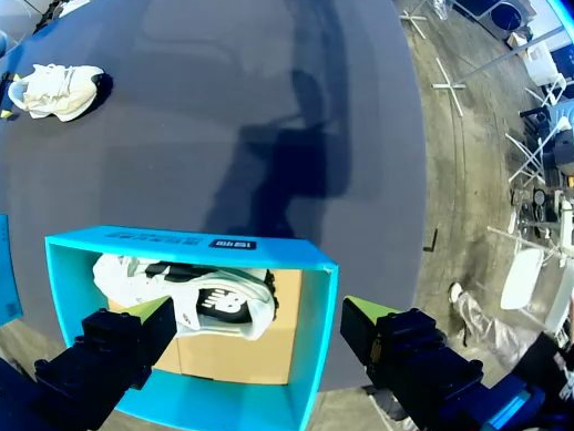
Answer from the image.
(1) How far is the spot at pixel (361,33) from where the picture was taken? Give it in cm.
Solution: 35.8
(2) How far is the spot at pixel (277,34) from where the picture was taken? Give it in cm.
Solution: 33.9
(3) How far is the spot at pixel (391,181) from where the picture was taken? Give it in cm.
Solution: 38.0
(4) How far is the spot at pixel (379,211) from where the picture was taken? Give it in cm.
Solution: 37.9
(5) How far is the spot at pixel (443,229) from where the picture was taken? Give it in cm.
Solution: 130.5
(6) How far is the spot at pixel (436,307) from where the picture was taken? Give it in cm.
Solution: 133.3
